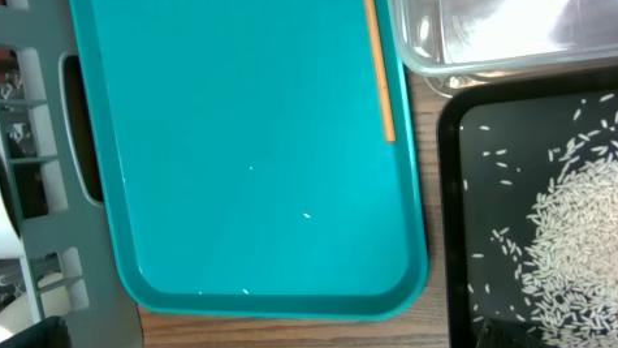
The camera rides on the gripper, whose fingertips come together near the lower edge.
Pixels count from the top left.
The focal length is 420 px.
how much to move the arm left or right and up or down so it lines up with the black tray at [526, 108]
The offset is 158 millimetres to the right and 6 millimetres up.
